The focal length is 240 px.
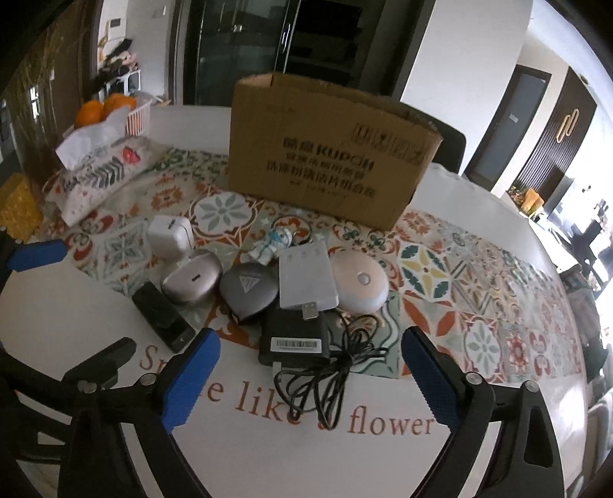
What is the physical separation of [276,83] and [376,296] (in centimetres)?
34.0

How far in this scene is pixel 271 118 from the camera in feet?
0.70

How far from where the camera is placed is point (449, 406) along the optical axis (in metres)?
0.06

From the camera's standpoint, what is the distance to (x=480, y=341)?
233mm

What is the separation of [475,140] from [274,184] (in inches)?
60.18

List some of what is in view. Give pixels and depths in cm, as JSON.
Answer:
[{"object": "black adapter", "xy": [294, 337], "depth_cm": 17.0}]

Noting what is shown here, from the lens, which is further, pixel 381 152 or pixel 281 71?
pixel 281 71

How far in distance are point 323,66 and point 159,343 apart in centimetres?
332.5

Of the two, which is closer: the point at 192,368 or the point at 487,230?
the point at 192,368

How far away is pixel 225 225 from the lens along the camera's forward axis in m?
0.27

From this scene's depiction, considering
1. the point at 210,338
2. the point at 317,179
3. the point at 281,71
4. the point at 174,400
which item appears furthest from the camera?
the point at 281,71

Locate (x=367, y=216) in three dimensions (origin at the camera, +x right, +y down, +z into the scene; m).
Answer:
(0.076, -0.062, 0.299)

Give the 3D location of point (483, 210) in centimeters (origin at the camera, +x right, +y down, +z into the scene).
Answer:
(44.1, -13.5, 47.1)

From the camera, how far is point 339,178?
26.3 centimetres

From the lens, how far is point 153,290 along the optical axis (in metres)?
0.17

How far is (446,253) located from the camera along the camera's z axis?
1.053 feet

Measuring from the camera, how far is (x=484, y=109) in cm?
90.1

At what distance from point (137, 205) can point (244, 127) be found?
0.18 meters
